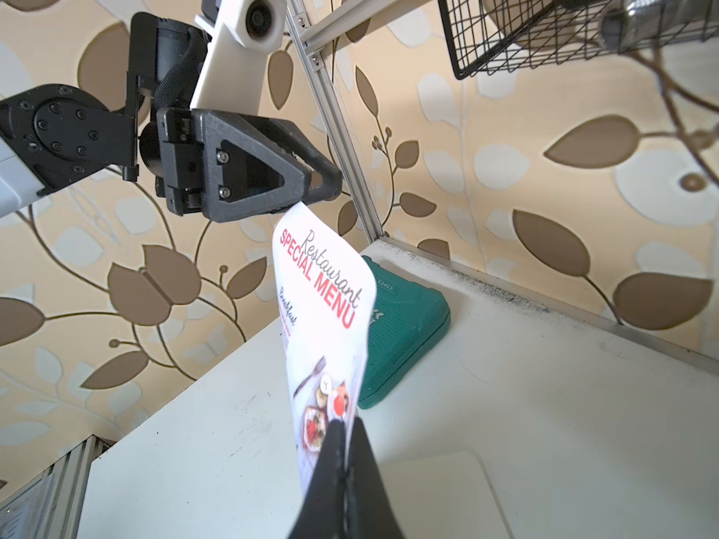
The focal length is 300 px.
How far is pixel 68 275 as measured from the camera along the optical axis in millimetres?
490

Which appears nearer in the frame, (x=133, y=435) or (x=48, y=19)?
(x=48, y=19)

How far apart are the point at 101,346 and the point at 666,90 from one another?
0.845 metres

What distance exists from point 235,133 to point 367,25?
0.398 meters

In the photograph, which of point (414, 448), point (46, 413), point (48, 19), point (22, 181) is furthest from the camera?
point (46, 413)

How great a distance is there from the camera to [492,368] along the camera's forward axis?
16.18 inches

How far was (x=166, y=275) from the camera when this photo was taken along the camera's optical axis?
57.4cm

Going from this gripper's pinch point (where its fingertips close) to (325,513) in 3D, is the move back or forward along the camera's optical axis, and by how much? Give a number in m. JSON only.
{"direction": "back", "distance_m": 0.034}

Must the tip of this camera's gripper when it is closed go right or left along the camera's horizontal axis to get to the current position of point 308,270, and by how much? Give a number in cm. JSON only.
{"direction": "left", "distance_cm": 2.1}

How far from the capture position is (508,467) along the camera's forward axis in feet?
1.064

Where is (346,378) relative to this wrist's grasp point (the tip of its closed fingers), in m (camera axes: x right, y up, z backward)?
(0.000, 0.013, -0.012)

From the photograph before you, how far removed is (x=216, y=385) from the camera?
570 millimetres

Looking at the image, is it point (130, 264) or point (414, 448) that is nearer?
point (414, 448)

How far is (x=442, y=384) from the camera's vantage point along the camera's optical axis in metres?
0.417

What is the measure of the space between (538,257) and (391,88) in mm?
333

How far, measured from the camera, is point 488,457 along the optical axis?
337mm

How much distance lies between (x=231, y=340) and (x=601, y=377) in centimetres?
66.1

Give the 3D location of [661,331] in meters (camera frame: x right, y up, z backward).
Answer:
(0.354, -0.068, -0.378)

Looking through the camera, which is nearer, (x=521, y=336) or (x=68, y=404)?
(x=521, y=336)

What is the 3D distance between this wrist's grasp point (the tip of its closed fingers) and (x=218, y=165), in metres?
0.178

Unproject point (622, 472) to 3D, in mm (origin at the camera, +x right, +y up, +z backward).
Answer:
(239, -173, -294)

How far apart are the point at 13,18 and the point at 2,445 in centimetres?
64.5

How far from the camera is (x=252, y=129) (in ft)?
0.636

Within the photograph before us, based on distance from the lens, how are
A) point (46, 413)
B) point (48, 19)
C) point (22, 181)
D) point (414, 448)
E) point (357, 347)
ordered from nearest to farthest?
point (357, 347) < point (22, 181) < point (414, 448) < point (48, 19) < point (46, 413)

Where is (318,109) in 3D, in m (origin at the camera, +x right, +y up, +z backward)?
(-0.089, 0.320, -0.637)

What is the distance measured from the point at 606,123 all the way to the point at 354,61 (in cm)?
39.2

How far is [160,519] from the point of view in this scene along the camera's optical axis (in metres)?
0.409
